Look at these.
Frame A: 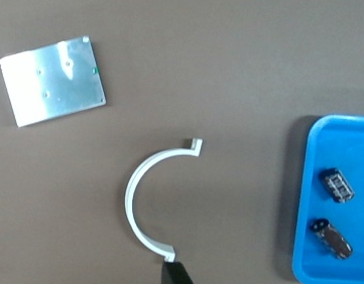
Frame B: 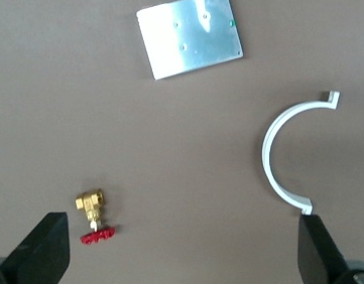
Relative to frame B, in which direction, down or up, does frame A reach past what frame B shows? Up.
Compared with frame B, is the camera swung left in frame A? No.
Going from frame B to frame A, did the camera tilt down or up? Up.
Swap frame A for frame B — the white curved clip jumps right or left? Right.
